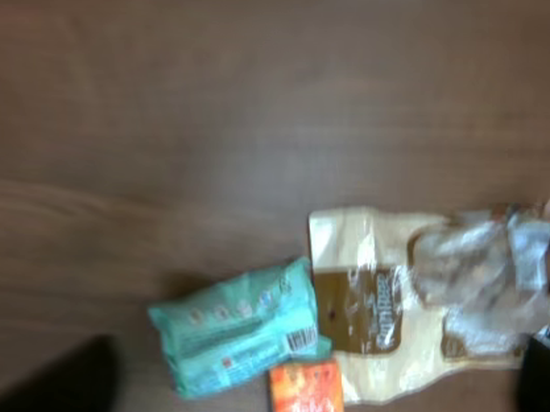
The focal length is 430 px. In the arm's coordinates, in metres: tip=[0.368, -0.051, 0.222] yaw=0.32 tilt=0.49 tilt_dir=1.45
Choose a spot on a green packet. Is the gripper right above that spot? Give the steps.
Green packet: pixel (239, 326)
Going straight down, the gripper lands at: (226, 247)
Gap right in the image: about 0.007 m
Gap up in the image: about -0.053 m
Image right, in the arm's axes = (cos(yaw), sin(yaw)) = (cos(0.32), sin(0.32)) = (0.949, 0.315)
Image up, in the arm's axes = (-sin(yaw), cos(yaw)) = (-0.315, 0.949)
Move = gap right * image right + gap up * image up = 0.007 * (0.949, 0.315) + (-0.053) * (-0.315, 0.949) = (0.023, -0.048) m
New position = tip + move = (0.368, -0.051) + (0.023, -0.048) = (0.391, -0.099) m
Distance to move = sqrt(0.023^2 + (-0.048)^2) = 0.053 m
Lined up (within 0.02 m)? 0.053 >= 0.02, so no
